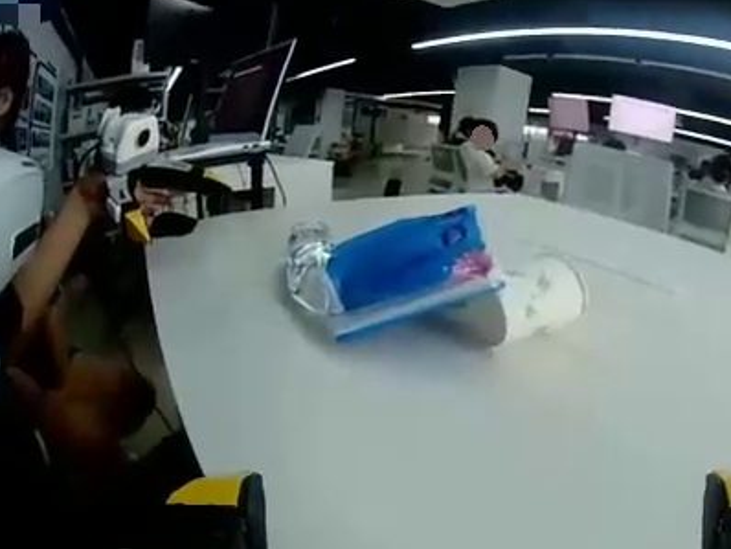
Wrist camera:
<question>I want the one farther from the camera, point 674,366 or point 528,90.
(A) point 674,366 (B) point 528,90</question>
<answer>(B) point 528,90</answer>
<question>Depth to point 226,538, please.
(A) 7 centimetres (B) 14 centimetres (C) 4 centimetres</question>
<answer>(A) 7 centimetres</answer>
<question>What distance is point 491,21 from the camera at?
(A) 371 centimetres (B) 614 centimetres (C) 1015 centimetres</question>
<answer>(A) 371 centimetres</answer>
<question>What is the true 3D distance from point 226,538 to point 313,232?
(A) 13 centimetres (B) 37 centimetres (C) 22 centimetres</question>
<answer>(B) 37 centimetres</answer>
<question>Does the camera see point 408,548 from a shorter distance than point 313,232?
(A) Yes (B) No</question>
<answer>(A) Yes</answer>
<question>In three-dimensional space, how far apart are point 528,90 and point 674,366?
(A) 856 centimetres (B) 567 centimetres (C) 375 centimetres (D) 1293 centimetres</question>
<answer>(B) 567 centimetres</answer>
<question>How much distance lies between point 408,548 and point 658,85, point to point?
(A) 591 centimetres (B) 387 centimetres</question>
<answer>(A) 591 centimetres</answer>
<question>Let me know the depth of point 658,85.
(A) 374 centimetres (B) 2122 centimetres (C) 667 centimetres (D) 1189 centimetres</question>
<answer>(A) 374 centimetres</answer>
